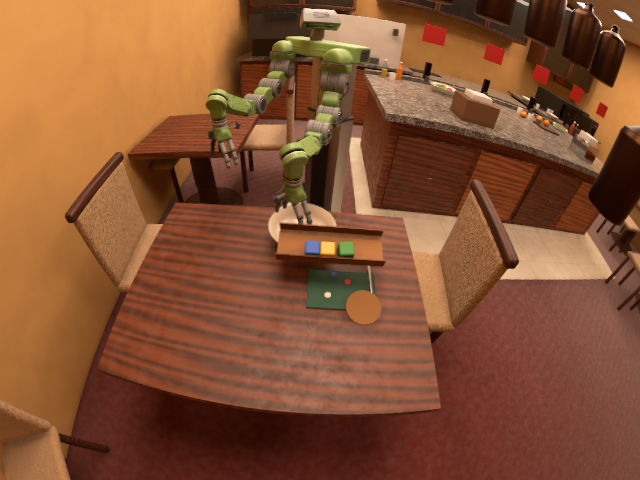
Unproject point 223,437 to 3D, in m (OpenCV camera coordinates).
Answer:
(-0.500, 1.023, 1.132)

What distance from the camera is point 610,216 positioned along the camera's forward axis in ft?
3.691

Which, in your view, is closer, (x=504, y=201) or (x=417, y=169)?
(x=417, y=169)

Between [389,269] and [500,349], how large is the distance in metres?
1.290

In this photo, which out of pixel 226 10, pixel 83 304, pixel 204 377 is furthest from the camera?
pixel 226 10

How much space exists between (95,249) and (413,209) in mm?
2411

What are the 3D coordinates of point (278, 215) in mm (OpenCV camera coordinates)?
(-168, -99, 1120)

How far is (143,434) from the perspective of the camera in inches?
41.19

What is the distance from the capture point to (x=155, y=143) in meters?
1.688

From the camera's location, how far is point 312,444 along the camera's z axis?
3.796 feet

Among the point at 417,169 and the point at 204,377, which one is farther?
the point at 417,169

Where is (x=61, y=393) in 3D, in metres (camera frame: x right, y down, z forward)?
(-1.477, 0.877, 0.923)

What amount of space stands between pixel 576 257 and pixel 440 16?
4227 mm

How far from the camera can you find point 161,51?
1690mm

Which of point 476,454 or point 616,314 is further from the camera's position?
point 616,314

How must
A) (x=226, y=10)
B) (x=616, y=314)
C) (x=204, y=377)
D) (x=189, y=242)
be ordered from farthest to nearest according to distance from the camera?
(x=226, y=10) → (x=616, y=314) → (x=189, y=242) → (x=204, y=377)

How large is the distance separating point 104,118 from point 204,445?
6.568ft

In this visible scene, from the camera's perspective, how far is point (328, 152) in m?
1.599

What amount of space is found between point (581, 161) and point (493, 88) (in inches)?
122.96

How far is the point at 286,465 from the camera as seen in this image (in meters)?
1.066

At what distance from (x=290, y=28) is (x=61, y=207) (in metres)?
3.077

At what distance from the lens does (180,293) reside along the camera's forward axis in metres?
0.893

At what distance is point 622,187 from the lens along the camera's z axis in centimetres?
98.7
